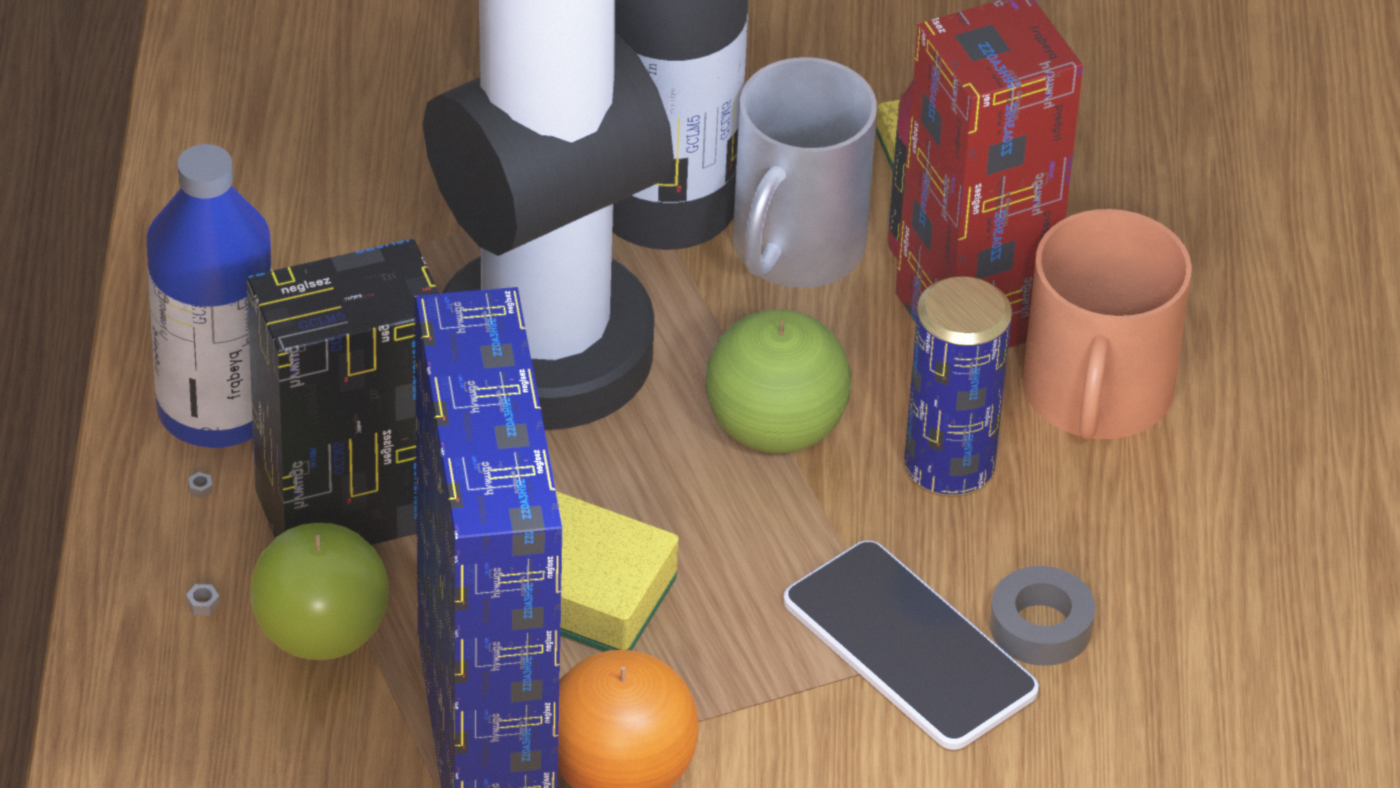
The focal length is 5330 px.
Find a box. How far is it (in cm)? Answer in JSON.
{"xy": [987, 151], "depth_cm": 302.3}
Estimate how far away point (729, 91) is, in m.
3.132
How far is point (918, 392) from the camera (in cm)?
302.6
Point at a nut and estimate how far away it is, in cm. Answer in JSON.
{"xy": [202, 593], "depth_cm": 300.0}
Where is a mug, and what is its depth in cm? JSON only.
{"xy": [804, 172], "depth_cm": 311.8}
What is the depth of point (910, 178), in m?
3.108
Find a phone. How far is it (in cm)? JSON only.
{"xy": [911, 644], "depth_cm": 298.4}
